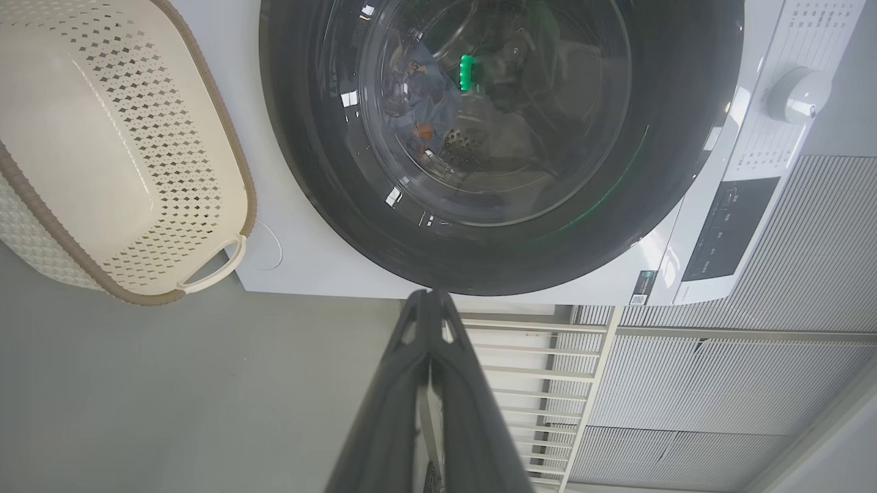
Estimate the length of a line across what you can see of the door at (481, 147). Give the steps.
Physical span: about 44.6 cm
Edge pixels: (280, 147), (703, 147)
Span in pixels = 703 - 280 = 423 px
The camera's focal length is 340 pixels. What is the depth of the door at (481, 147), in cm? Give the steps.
Distance = focal length * physical span / span in pixels = 340 * 44.6 / 423 = 35.8 cm
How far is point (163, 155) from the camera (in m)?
0.423
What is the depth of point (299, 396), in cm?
79.8
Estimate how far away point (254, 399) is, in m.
0.640
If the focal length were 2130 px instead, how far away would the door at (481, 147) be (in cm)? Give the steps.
Distance = focal length * physical span / span in pixels = 2130 * 44.6 / 423 = 224.6 cm
